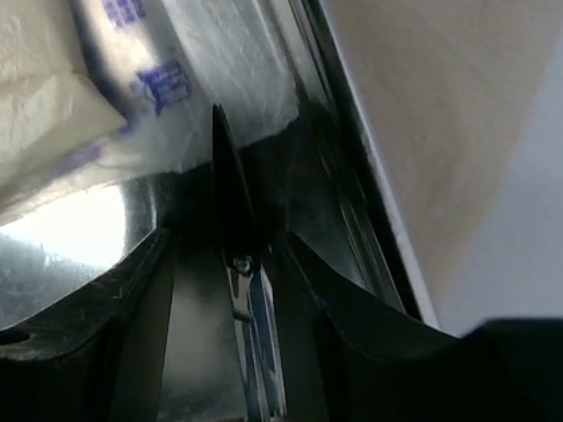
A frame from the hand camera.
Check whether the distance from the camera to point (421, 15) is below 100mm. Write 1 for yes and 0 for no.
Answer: 0
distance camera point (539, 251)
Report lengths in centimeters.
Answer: 17cm from the camera.
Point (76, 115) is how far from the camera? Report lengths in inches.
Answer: Maybe 5in.
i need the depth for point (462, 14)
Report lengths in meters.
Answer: Around 0.14m.
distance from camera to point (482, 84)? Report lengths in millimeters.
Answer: The camera is 148mm from point (482, 84).
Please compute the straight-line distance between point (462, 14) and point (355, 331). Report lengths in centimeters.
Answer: It comes to 10cm.
